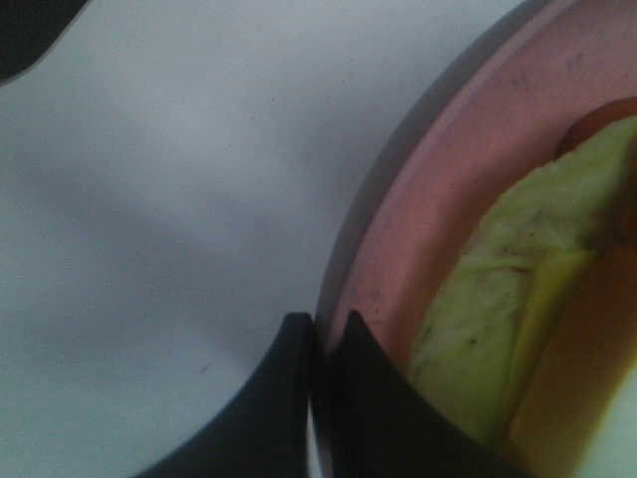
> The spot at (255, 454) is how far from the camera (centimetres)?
6 centimetres.
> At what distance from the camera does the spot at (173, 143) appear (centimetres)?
21 centimetres.
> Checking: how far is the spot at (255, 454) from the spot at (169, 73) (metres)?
0.17 metres.
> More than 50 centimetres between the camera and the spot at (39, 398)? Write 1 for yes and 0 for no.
0
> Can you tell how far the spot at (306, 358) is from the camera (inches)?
4 inches.
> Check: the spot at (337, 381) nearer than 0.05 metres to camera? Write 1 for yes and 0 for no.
0
